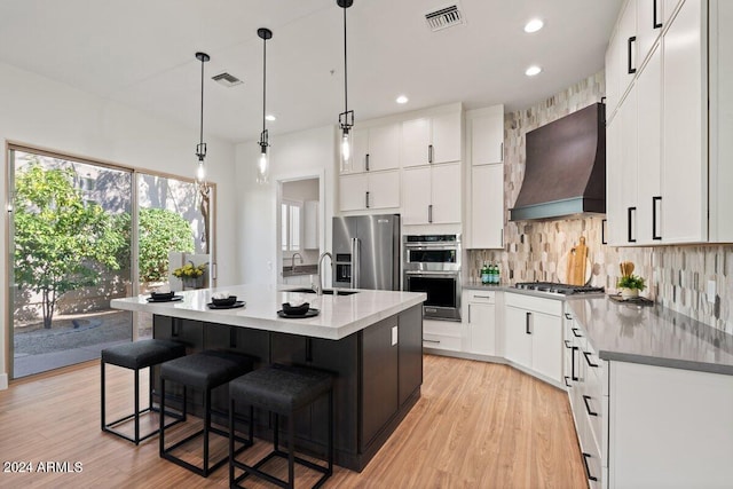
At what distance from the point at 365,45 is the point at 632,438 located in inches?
122

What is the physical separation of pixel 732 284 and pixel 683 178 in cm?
63

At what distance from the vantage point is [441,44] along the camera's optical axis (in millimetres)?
2947

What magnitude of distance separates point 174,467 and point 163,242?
341 cm

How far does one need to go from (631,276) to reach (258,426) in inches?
116

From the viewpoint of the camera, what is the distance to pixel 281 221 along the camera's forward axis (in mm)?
5480

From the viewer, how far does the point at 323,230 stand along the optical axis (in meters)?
4.89

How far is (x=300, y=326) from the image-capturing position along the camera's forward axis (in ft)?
5.90

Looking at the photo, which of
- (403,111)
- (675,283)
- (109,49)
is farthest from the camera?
(403,111)

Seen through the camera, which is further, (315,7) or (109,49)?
(109,49)

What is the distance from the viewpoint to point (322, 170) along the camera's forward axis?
193 inches

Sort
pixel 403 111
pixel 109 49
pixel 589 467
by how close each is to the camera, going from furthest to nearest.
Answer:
1. pixel 403 111
2. pixel 109 49
3. pixel 589 467

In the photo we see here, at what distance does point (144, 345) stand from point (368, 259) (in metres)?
2.55

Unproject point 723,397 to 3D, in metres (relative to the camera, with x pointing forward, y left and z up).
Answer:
(1.26, -1.28, -0.55)

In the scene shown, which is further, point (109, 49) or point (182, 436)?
point (109, 49)

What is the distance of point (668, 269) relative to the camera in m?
2.39

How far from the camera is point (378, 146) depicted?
4629 mm

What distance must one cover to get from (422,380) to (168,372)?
6.55 feet

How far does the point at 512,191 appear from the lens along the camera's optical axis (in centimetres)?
430

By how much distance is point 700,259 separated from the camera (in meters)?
2.00

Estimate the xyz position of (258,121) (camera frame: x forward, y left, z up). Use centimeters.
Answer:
(483, 148, 168)

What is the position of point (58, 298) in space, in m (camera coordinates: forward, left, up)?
(3.75, 3.27, -0.57)

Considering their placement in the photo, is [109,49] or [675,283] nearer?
[675,283]
